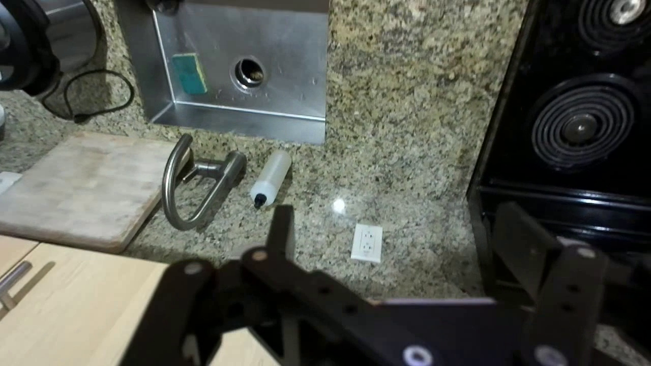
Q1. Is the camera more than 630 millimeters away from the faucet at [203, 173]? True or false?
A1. true

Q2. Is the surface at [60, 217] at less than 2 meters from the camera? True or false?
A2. true

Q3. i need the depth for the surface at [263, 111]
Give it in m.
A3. 1.136 meters

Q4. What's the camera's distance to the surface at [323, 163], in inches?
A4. 40.5 inches

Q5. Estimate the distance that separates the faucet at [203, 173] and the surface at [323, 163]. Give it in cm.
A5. 33.3 centimeters

